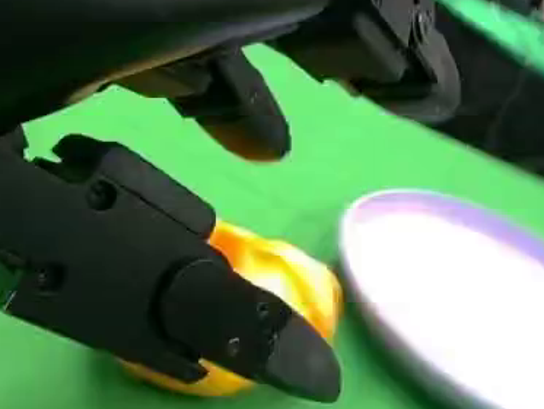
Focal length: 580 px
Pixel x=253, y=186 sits 37.5 cm from the camera.
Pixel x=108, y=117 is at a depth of 39.0 cm.
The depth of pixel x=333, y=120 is 53.7 cm.
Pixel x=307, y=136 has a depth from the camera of 48.1 cm.
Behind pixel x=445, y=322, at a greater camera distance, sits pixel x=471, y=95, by 66.8 cm.
